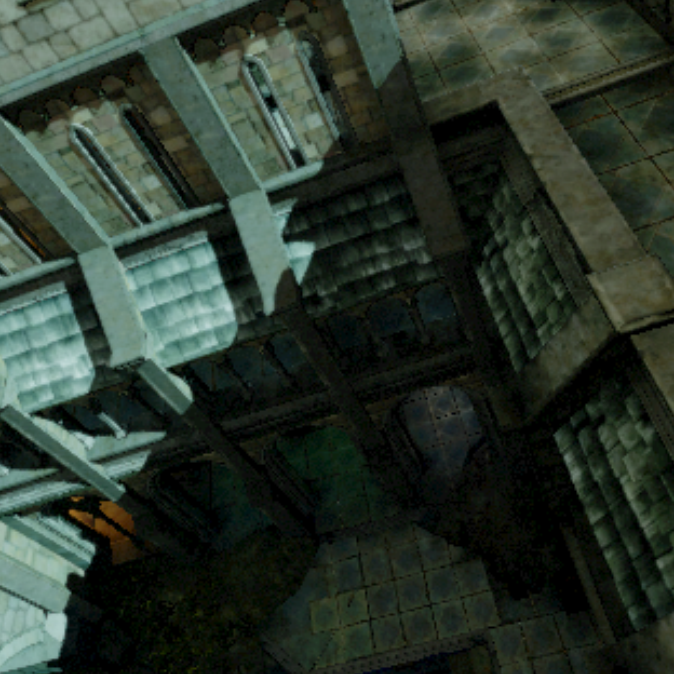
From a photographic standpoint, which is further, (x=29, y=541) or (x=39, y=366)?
(x=29, y=541)

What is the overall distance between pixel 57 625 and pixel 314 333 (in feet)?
38.1

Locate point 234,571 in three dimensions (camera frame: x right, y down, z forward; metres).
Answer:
(-2.93, 6.39, 20.62)

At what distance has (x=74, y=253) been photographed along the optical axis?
1327 cm

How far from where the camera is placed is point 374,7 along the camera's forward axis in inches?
392

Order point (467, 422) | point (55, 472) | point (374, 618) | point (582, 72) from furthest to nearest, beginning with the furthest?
point (467, 422) > point (374, 618) > point (55, 472) > point (582, 72)

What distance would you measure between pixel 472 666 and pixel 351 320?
8.56m

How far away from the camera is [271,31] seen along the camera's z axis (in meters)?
10.3

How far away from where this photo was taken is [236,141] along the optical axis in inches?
461

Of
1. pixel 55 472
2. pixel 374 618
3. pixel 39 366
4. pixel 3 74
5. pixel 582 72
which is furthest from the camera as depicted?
pixel 374 618

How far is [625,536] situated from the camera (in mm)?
9388

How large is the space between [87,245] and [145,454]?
6.02 meters

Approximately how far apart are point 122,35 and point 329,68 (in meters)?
3.35

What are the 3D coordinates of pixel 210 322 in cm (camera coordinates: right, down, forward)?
(-253, -35, 1380)

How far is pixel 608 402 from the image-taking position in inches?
385

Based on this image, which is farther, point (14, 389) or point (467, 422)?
point (467, 422)

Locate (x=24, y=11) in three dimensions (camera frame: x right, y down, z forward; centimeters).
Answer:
(-454, -472, 925)

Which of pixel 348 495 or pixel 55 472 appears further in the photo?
pixel 348 495

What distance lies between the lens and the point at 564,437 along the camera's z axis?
10524 mm

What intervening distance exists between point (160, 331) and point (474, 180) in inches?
269

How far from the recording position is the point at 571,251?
10475mm

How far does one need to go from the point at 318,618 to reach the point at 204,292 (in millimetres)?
10146

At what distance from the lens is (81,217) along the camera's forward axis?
12365mm
